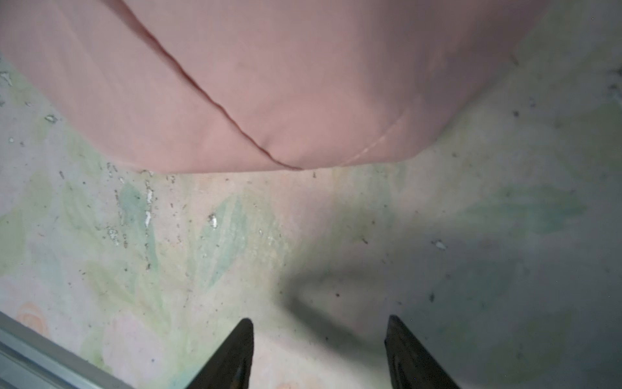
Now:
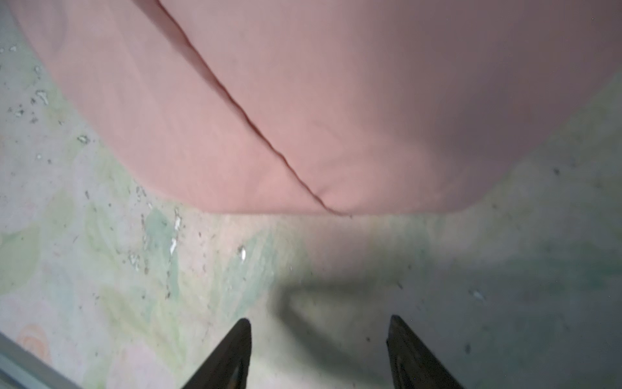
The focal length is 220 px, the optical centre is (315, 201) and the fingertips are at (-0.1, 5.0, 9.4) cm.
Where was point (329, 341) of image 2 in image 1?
[301, 298]
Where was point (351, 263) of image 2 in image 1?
[317, 222]
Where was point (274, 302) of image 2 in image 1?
[247, 265]
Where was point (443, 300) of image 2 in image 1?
[407, 252]
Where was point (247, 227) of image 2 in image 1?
[215, 195]
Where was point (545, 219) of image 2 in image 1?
[504, 164]
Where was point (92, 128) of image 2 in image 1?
[52, 104]
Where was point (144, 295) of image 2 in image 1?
[127, 267]
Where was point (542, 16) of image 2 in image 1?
out of view
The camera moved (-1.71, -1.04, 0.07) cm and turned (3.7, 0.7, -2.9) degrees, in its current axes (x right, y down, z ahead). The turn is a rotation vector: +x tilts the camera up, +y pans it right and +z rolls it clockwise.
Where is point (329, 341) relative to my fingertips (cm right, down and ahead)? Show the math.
Match in image 1: (301, 298)
Lens distortion: small
Without the rotation = (301, 298) rotated by (-3.7, -0.7, 2.9) degrees = (292, 315)
Parallax in x = 292 - 329 = -37 px
Pixels from centre = 292 - 315 = -23 px
Depth = (focal length × move right - pixels from centre × move ahead) / parallax = (220 × (-1.71) - (-23) × 0.07) / (-37) = (-376.2 - (-1.61)) / (-37) = -374.59 / (-37) = 10.1 cm
Right of the camera ≈ 0.6 cm
Down from the camera ≈ 6.0 cm
From the fingertips = (right, down, depth) - fingertips = (0.6, 6.0, 10.1) - (-0.1, 5.0, 9.4) = (0.7, 1.0, 0.7) cm
Would closing now pinch that exact spot? maybe
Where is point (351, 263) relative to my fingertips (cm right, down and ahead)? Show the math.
Match in image 1: (317, 222)
Lens distortion: small
Without the rotation = (317, 222) rotated by (-3.7, -0.7, 2.9) degrees = (313, 236)
Parallax in x = 313 - 351 = -38 px
Pixels from centre = 313 - 315 = -2 px
Depth = (focal length × move right - pixels from centre × move ahead) / parallax = (220 × (-1.71) - (-2) × 0.07) / (-38) = (-376.2 - (-0.14)) / (-38) = -376.06 / (-38) = 9.9 cm
Right of the camera ≈ 1.6 cm
Down from the camera ≈ 2.6 cm
From the fingertips = (right, down, depth) - fingertips = (1.6, 2.6, 9.9) - (-0.1, 5.0, 9.4) = (1.7, -2.4, 0.5) cm
Would closing now pinch that exact spot? no
